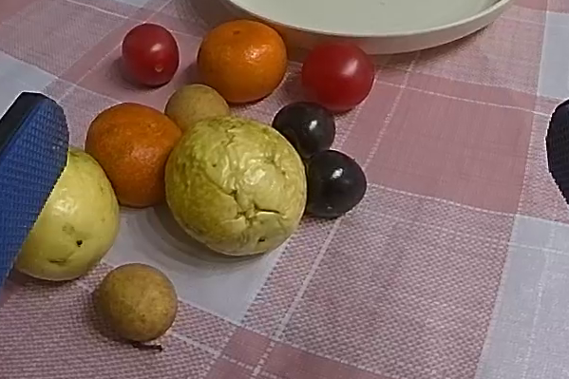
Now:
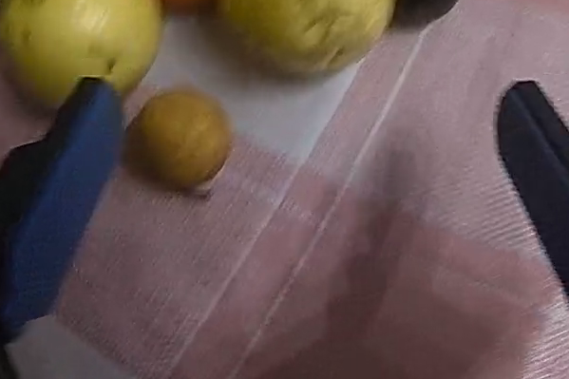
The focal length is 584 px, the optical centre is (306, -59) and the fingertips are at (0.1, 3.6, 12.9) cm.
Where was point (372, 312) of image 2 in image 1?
out of view
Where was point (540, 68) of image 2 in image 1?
[438, 242]
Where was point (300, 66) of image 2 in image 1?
[232, 250]
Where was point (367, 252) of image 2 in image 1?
out of view
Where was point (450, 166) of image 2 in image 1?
[363, 324]
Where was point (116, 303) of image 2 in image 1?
out of view
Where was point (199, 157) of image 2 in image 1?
[151, 318]
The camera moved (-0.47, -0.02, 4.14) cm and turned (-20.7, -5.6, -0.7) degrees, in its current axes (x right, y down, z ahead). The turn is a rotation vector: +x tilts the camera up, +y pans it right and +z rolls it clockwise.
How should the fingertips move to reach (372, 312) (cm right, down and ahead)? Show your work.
Same point in image 1: out of view, so can't triangulate
Estimated depth ≈ 11.6 cm
Right of the camera ≈ 1.6 cm
Down from the camera ≈ 8.7 cm
From the fingertips = (right, down, depth) - fingertips = (1.6, 8.7, 11.6) - (0.1, 3.6, 12.9) = (1.5, 5.1, -1.3) cm
Would the fingertips close on that exact spot? no
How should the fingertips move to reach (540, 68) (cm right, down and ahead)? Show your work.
Same point in image 1: (438, 242)
Lens distortion: noticeable, but triangulation still works here
Without the rotation = (438, 242) rotated by (20.7, 5.6, 0.7) degrees = (480, 14)
Shift in x = 480 - 540 = -60 px
Pixels from centre = 480 - 306 = 174 px
Depth = (focal length × move right - pixels from centre × move ahead) / shift = (584 × (-0.47) - 174 × 4.14) / (-60) = (-274.48 - 720.36) / (-60) = -994.84 / (-60) = 16.6 cm
Right of the camera ≈ 7.2 cm
Down from the camera ≈ 3.9 cm
From the fingertips = (right, down, depth) - fingertips = (7.2, 3.9, 16.6) - (0.1, 3.6, 12.9) = (7.1, 0.3, 3.7) cm
Would the fingertips close on that exact spot? no
